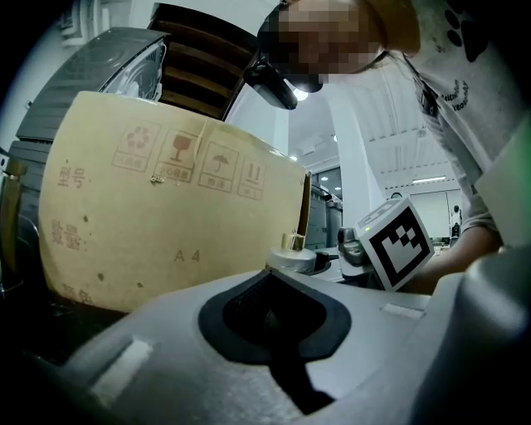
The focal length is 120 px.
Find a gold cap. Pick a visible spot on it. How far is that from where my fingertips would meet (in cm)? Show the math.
Where the fingertips would meet: at (275, 268), depth ≈ 11.0 cm
Gold cap: at (294, 242), depth ≈ 15.2 cm
Forward = object depth − fingertip depth = 15.2 − 11.0 = 4.2 cm
Right of the fingertips ≈ 2.6 cm
Down from the fingertips ≈ -1.3 cm
Distance = √(forward² + right² + down²) = √(4.2² + 2.6² + (-1.3)²) = 5.1 cm
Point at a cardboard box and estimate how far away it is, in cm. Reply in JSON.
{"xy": [159, 198], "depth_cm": 12.7}
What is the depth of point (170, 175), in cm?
13.3
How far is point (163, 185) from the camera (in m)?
0.13
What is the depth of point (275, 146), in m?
0.55
